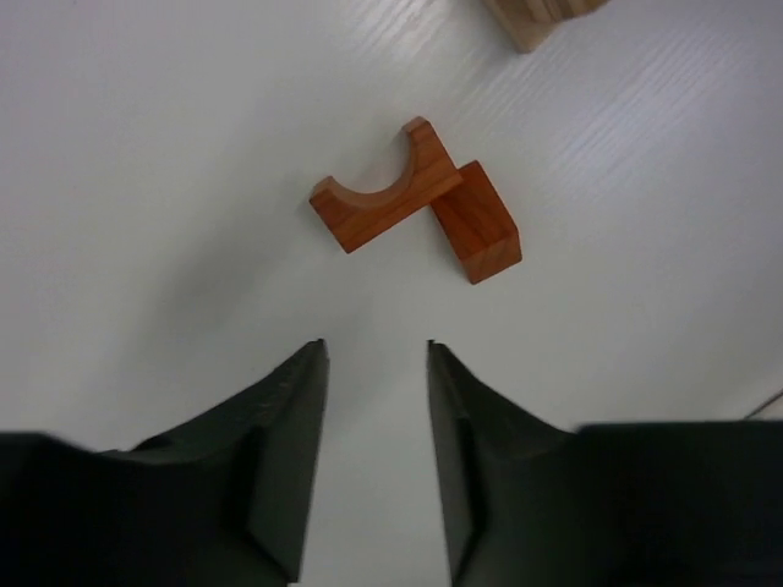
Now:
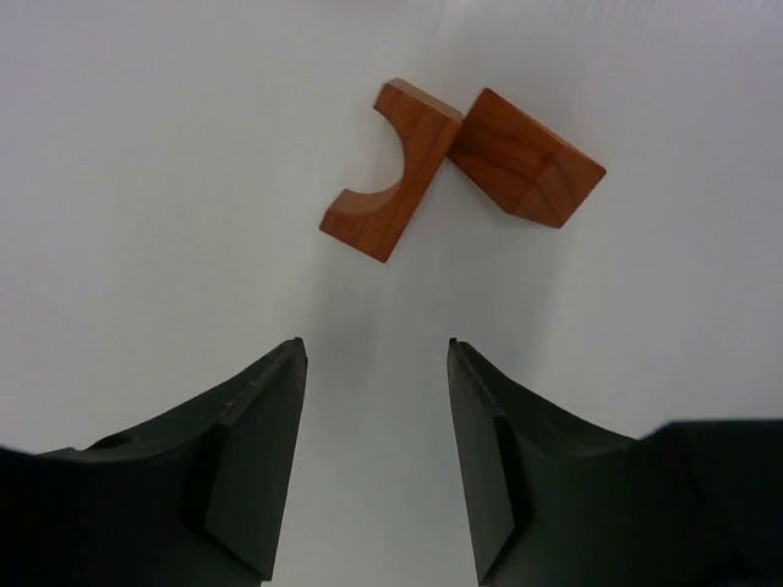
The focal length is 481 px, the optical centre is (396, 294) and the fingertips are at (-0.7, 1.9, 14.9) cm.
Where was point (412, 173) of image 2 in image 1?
[408, 196]
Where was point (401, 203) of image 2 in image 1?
[388, 214]
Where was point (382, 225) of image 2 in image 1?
[363, 224]
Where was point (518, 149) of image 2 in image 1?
[484, 217]
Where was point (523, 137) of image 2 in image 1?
[491, 210]
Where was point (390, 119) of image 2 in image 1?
[416, 149]
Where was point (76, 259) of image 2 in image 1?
out of view
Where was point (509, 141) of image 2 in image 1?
[480, 207]
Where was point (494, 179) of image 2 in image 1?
[459, 230]
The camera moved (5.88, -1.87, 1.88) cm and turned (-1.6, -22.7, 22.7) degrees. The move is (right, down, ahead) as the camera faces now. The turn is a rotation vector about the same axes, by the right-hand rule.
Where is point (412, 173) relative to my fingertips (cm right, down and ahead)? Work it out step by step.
Same point in image 1: (408, 196)
Lens distortion: small
Corrected for the turn = (408, 196) rotated by (1.6, 22.7, -22.7) degrees = (559, 138)
Shift in x = 559 - 412 = 147 px
Pixels from centre = 559 - 396 = 163 px
Depth = (focal length · move right - pixels from centre · move ahead) / shift = (481 · 5.88 - 163 · 1.88) / 147 = (2828.28 - 306.44) / 147 = 2521.84 / 147 = 17.2 cm
Right of the camera = (x - centre x) · depth / focal length = (412 - 396) · 17.2 / 481 = 0.6 cm
Down from the camera = (y - centre y) · depth / focal length = (173 - 294) · 17.2 / 481 = -4.3 cm
Offset = (right, down, depth) - fingertips = (0.6, -4.3, 17.2) - (-0.7, 1.9, 14.9) = (1.3, -6.2, 2.3) cm
Between the fingers? no
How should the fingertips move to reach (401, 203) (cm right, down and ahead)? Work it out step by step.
Same point in image 1: (388, 214)
Lens distortion: small
Corrected for the turn = (388, 214) rotated by (1.6, 22.7, -22.7) degrees = (546, 166)
Shift in x = 546 - 401 = 145 px
Pixels from centre = 546 - 396 = 150 px
Depth = (focal length · move right - pixels from centre · move ahead) / shift = (481 · 5.88 - 150 · 1.88) / 145 = (2828.28 - 282) / 145 = 2546.28 / 145 = 17.6 cm
Right of the camera = (x - centre x) · depth / focal length = (401 - 396) · 17.6 / 481 = 0.2 cm
Down from the camera = (y - centre y) · depth / focal length = (203 - 294) · 17.6 / 481 = -3.3 cm
Offset = (right, down, depth) - fingertips = (0.2, -3.3, 17.6) - (-0.7, 1.9, 14.9) = (0.9, -5.2, 2.7) cm
Between the fingers? no
